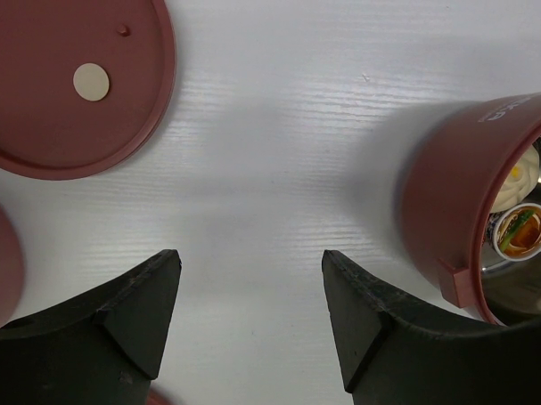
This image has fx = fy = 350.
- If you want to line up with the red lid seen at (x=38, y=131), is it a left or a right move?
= left
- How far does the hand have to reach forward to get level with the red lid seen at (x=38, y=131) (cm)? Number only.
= 9.2
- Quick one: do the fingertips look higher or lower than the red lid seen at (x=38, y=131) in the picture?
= lower
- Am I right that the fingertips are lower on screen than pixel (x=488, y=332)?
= no
